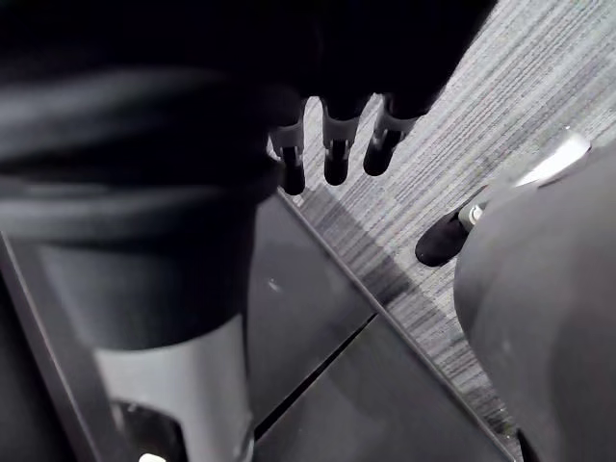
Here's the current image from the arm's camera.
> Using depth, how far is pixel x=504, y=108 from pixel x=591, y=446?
Roughly 0.596 metres in a straight line.
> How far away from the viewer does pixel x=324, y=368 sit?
Around 0.247 metres.
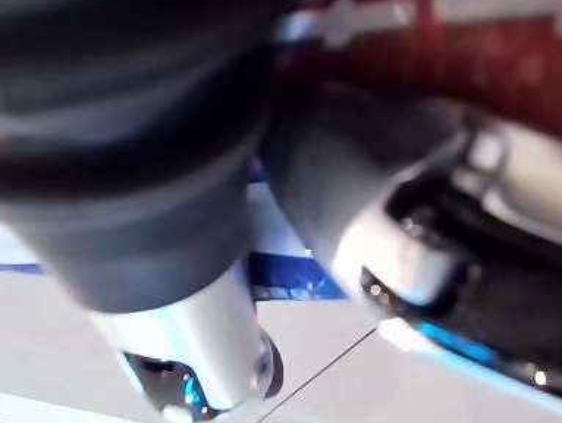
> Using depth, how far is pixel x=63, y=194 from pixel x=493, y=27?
Roughly 0.068 metres in a straight line.
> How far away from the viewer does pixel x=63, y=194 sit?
Around 0.069 metres.
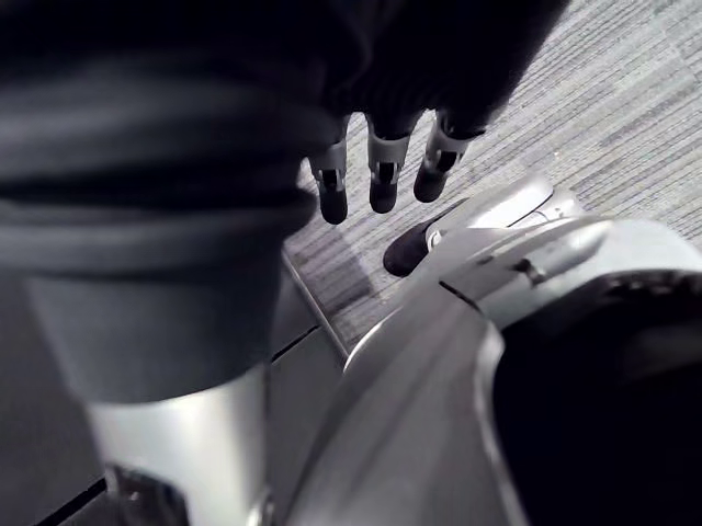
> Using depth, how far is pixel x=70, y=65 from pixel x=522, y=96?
Roughly 0.629 metres in a straight line.
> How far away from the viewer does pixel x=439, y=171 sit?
Around 0.174 metres.
